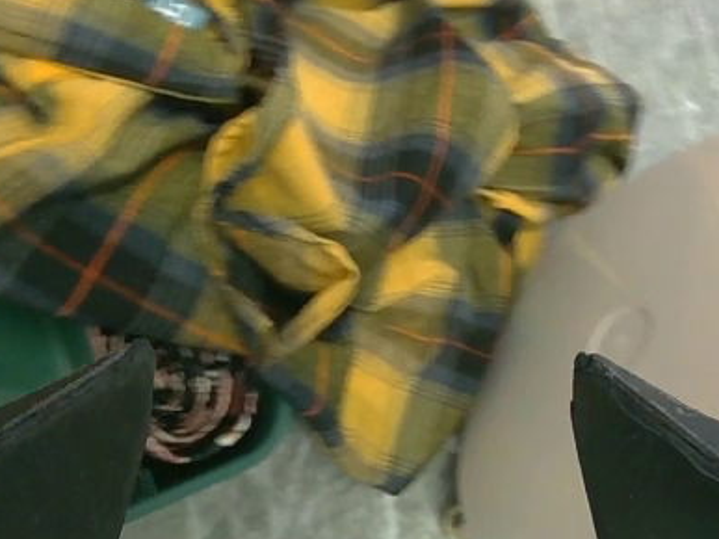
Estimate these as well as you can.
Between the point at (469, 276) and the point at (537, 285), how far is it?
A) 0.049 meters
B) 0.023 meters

A)

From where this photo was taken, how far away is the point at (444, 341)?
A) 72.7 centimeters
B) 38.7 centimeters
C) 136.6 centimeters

B)

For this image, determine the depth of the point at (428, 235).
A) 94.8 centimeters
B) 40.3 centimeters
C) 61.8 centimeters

B)

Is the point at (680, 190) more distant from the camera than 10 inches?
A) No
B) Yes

B)

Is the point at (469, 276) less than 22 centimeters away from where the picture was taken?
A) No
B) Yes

A)

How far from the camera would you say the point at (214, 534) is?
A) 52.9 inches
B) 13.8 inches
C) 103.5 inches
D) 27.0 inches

B)

